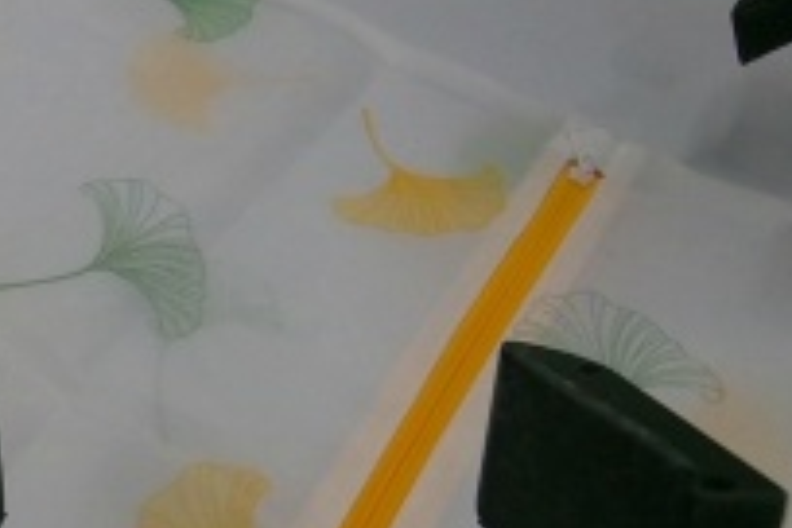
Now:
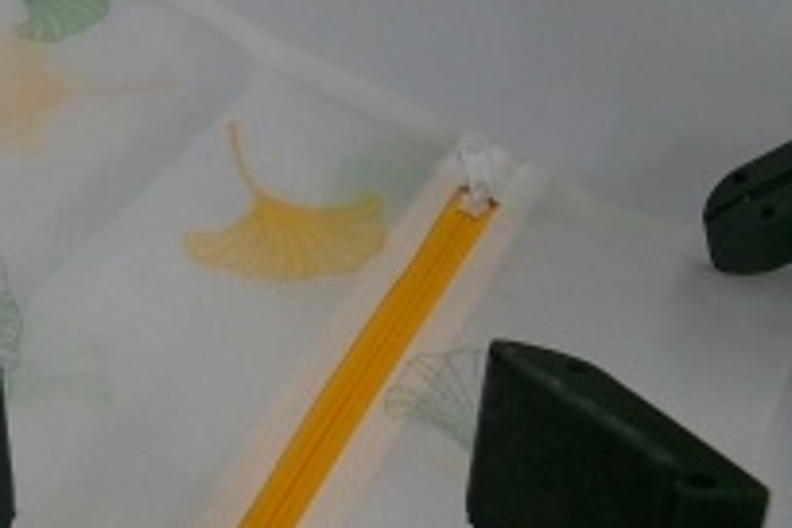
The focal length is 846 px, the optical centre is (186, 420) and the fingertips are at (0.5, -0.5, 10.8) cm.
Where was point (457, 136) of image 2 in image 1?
[563, 119]
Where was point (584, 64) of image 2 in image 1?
[672, 59]
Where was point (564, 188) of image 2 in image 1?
[662, 162]
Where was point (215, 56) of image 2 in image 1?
[346, 55]
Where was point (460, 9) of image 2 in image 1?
[557, 14]
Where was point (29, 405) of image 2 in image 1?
[215, 331]
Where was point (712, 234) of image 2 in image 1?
out of view
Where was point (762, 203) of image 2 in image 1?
out of view
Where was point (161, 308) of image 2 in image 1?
[318, 256]
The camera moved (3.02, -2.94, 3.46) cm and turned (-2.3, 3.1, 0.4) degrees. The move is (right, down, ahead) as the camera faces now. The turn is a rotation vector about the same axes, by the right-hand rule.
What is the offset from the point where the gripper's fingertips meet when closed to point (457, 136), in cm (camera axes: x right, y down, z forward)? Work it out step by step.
In image 1: (563, 119)
Lens distortion: small
With the camera's turn undone = (563, 119) rotated by (2.3, -3.1, -0.4) degrees = (512, 85)
Shift in x = 512 - 457 = 55 px
Pixels from centre = 512 - 186 = 326 px
Depth = (focal length * move right - pixels from centre * move ahead) / shift = (846 * 3.02 - 326 * 3.46) / 55 = (2554.92 - 1127.96) / 55 = 1426.96 / 55 = 25.9 cm
Right of the camera = (x - centre x) * depth / focal length = (457 - 186) * 25.9 / 846 = 8.3 cm
Down from the camera = (y - centre y) * depth / focal length = (136 - 420) * 25.9 / 846 = -8.7 cm
From the fingertips = (right, down, depth) - fingertips = (8.3, -8.7, 25.9) - (0.5, -0.5, 10.8) = (7.8, -8.2, 15.1) cm
Between the fingers? no
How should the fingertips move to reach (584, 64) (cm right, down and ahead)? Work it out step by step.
In image 1: (672, 59)
Lens distortion: small
With the camera's turn undone = (672, 59) rotated by (2.3, -3.1, -0.4) degrees = (618, 26)
Shift in y = 26 - 64 = -38 px
Pixels from centre = 26 - 420 = -394 px
Depth = (focal length * move down - pixels from centre * move ahead) / shift = (846 * (-2.94) - (-394) * 3.46) / (-38) = (-2487.24 - (-1363.24)) / (-38) = -1124 / (-38) = 29.6 cm
Right of the camera: about 14.1 cm
Down from the camera: about -12.6 cm
From the fingertips = (right, down, depth) - fingertips = (14.1, -12.6, 29.6) - (0.5, -0.5, 10.8) = (13.6, -12.1, 18.8) cm
Between the fingers? no
